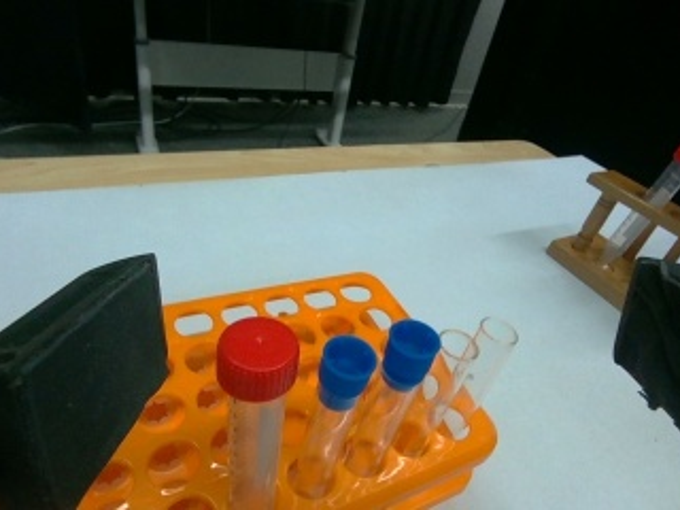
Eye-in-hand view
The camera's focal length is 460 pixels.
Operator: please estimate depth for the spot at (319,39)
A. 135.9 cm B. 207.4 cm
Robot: B. 207.4 cm
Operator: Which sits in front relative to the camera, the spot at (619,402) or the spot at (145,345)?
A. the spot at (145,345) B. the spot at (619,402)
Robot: A. the spot at (145,345)
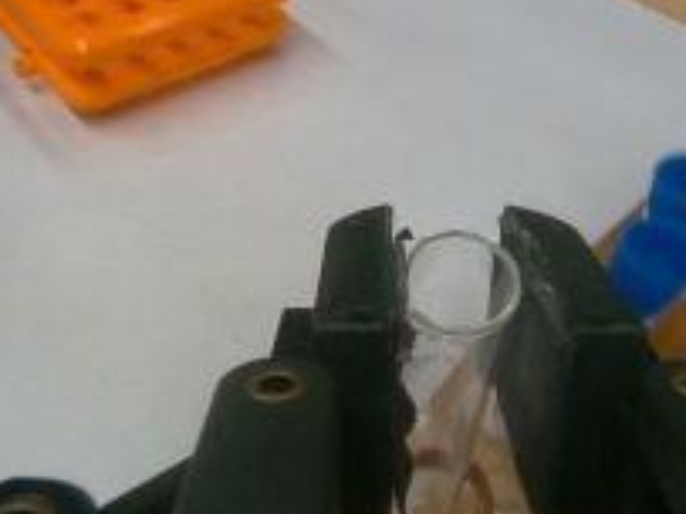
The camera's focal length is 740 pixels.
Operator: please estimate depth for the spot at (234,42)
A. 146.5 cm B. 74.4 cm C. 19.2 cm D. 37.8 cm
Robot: D. 37.8 cm
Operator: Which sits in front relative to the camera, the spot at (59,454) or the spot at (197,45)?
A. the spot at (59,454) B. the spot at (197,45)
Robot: A. the spot at (59,454)
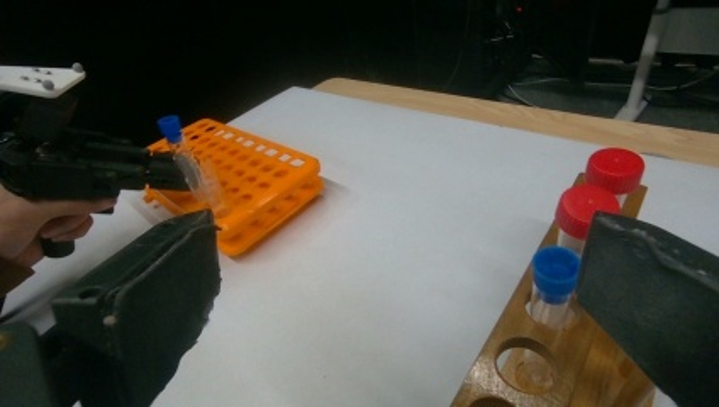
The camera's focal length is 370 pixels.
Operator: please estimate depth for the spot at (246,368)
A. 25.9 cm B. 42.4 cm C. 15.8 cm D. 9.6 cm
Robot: A. 25.9 cm
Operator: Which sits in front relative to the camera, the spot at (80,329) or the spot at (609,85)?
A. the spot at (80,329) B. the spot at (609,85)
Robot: A. the spot at (80,329)
